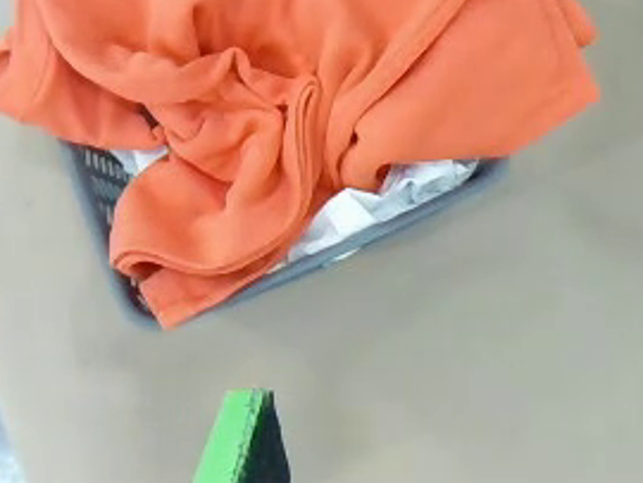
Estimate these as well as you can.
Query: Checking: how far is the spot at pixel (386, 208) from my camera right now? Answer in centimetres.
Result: 45.1 centimetres from the camera.
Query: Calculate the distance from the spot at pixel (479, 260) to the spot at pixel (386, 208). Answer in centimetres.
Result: Close to 13.5 centimetres.
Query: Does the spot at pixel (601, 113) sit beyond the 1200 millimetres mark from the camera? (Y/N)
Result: N
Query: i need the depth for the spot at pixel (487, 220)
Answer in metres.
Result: Close to 0.565 metres.
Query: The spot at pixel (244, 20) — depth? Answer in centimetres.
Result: Depth: 44.5 centimetres.
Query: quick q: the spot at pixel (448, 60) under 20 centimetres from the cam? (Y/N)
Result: N
